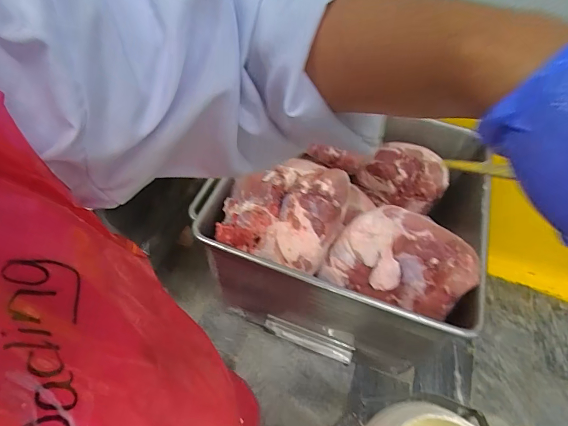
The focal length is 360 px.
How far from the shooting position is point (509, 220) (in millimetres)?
1668

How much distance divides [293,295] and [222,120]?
2.325 feet

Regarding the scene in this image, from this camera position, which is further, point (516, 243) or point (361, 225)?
point (516, 243)

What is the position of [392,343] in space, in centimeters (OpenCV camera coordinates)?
(28.1, 33.8, 94.0)

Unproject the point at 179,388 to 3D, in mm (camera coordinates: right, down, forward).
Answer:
(-89, 149, 308)

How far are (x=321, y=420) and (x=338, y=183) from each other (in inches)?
33.49

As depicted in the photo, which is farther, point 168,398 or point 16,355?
point 168,398

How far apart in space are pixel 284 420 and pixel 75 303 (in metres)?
1.222

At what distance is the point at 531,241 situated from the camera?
1.638 metres

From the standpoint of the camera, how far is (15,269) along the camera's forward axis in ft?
0.552

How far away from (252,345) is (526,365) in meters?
1.038

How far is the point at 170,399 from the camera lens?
0.934 ft

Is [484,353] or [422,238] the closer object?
[422,238]

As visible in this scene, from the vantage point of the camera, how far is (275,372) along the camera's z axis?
1325 mm

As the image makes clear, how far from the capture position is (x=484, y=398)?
1306 millimetres

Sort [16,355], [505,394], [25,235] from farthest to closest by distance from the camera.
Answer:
[505,394] > [25,235] > [16,355]

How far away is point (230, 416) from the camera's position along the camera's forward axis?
0.494 metres

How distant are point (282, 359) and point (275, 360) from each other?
0.026 meters

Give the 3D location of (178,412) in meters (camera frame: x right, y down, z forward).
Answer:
(-0.087, 0.165, 0.300)

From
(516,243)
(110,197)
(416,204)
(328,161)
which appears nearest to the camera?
(110,197)

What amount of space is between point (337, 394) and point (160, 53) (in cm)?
130.8

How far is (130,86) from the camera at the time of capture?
220 mm

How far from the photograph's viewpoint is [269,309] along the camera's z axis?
42.51 inches
